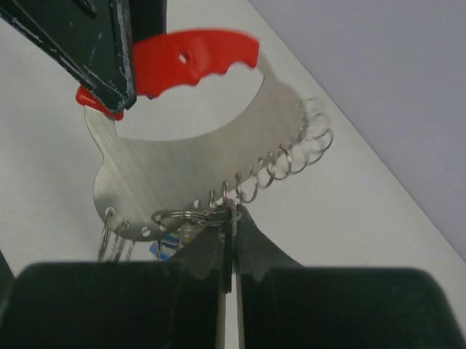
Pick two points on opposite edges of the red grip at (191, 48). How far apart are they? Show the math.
True size ≈ 2.5 cm
Opposite edges: (186, 31), (200, 78)
Size in pixels = √((200 − 186)² + (78 − 31)²) = 49 px
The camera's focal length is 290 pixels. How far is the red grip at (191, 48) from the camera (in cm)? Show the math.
Depth = focal length × true size ÷ size in pixels = 290 × 2.5 ÷ 49 = 14.8 cm
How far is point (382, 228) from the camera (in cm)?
56.9
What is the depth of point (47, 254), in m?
0.334
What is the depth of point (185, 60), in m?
0.147
